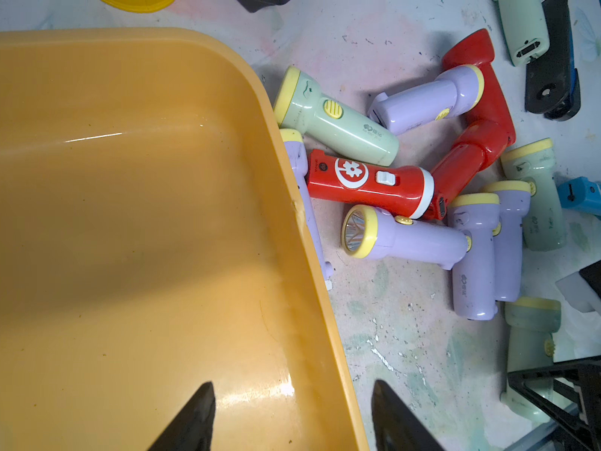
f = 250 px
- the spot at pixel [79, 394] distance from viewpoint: 16.8 cm
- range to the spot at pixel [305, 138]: 25.3 cm
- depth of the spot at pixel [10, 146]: 17.9 cm
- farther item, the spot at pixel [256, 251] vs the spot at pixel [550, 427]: the spot at pixel [550, 427]
